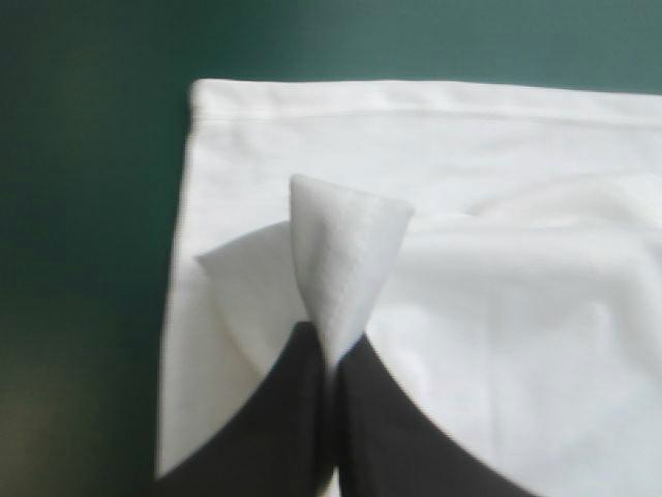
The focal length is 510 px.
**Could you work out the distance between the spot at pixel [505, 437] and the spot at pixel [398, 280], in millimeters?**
87 millimeters

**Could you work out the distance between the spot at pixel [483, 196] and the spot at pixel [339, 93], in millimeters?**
96 millimeters

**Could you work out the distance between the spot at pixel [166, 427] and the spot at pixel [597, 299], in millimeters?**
219 millimeters

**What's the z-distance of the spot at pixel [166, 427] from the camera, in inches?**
8.8 inches

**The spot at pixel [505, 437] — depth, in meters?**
0.242 meters

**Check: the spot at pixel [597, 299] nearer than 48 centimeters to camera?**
Yes

